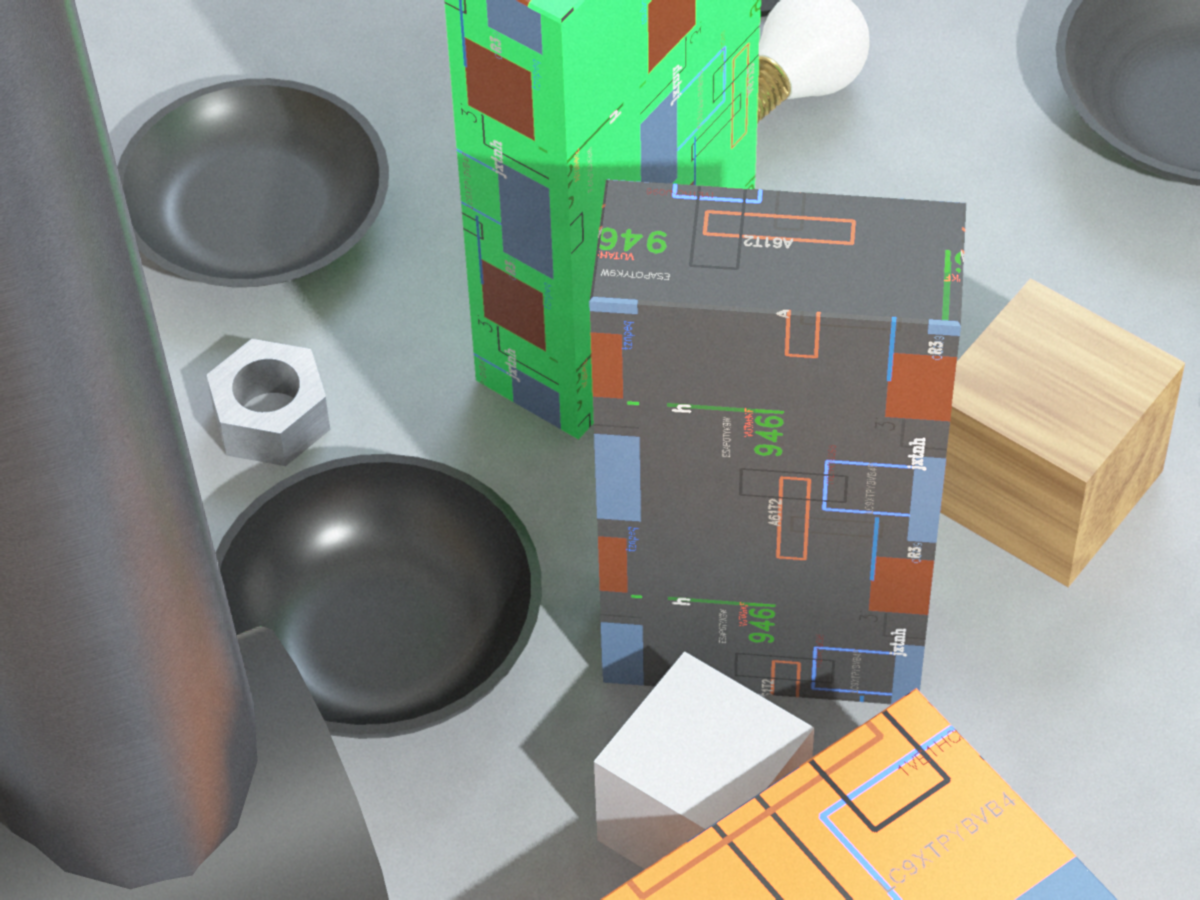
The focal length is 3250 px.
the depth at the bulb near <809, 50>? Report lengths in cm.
102.8 centimetres.
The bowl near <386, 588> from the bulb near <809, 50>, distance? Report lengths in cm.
22.8 centimetres.
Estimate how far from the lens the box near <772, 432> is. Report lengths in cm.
81.8 centimetres.
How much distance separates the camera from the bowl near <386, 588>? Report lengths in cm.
93.8 centimetres.
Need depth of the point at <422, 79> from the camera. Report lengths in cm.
106.2 centimetres.
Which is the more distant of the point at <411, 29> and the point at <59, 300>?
The point at <411, 29>.
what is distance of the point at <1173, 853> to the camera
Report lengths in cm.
88.7 centimetres.
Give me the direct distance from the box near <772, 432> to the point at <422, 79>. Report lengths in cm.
28.9 centimetres.
